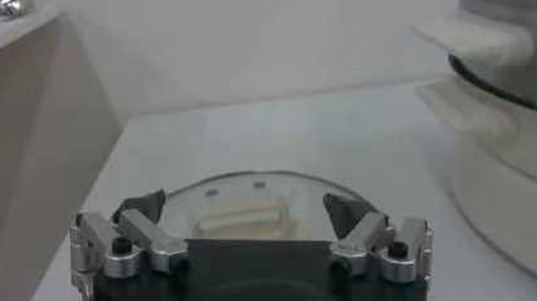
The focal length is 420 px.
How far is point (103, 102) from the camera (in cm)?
72.0
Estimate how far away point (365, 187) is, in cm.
45.7
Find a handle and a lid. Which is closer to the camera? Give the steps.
Handle: pixel (475, 118), depth ≈ 30.3 cm
Lid: pixel (248, 203), depth ≈ 35.8 cm
Compare the depths: 30.3 < 35.8
Closer: handle
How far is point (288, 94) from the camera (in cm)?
70.2
